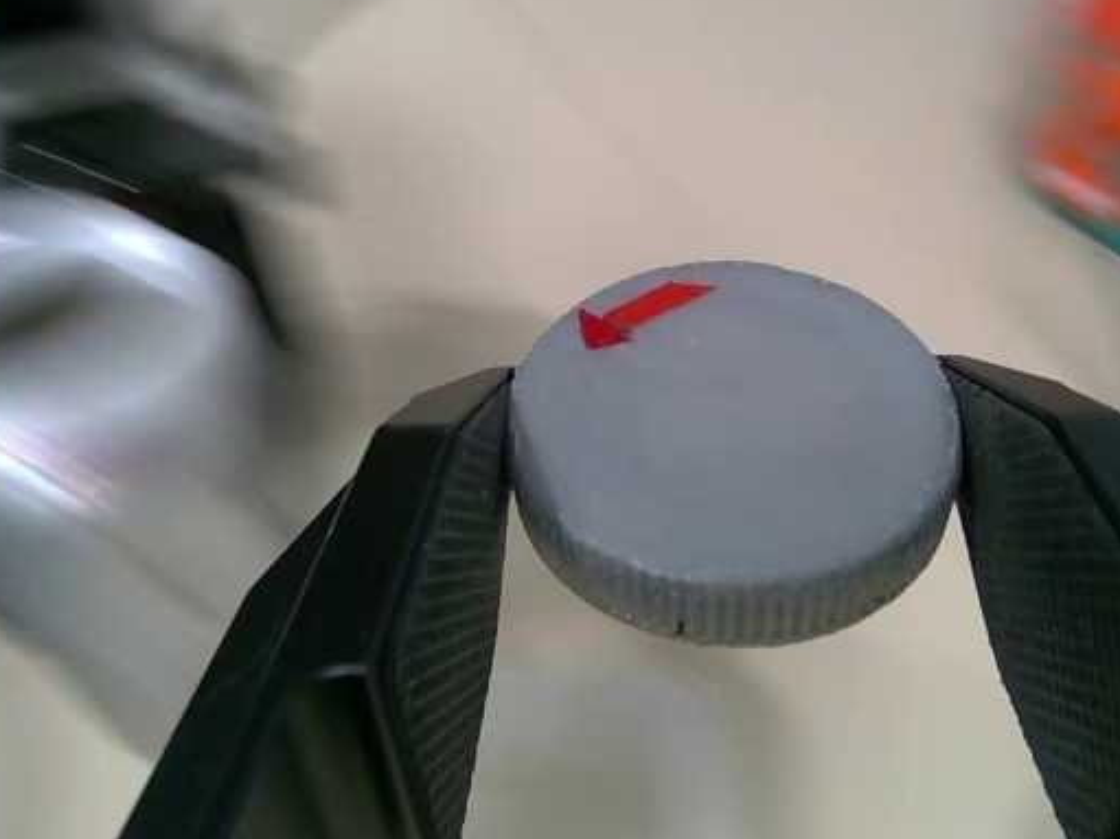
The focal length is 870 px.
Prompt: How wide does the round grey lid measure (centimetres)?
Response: 4.6

